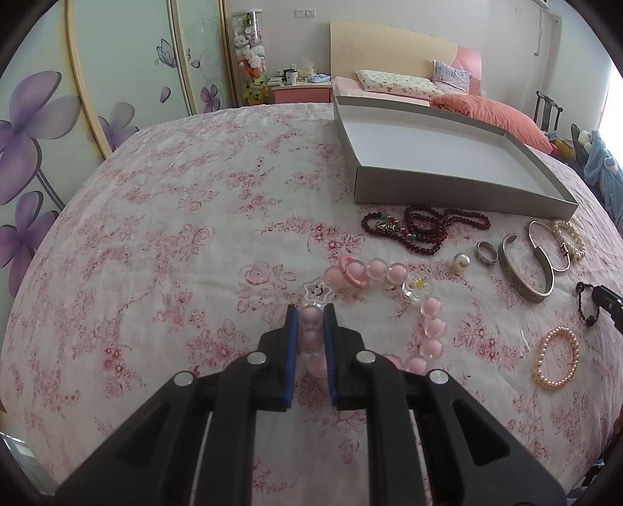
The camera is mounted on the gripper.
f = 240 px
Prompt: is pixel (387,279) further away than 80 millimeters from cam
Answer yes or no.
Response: Yes.

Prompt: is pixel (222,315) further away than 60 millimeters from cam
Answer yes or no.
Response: Yes.

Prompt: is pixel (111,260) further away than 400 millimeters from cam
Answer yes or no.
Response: No.

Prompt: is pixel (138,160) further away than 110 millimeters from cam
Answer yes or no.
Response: Yes.

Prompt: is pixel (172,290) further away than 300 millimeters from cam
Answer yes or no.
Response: No.

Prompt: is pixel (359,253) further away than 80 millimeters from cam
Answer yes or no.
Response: Yes.

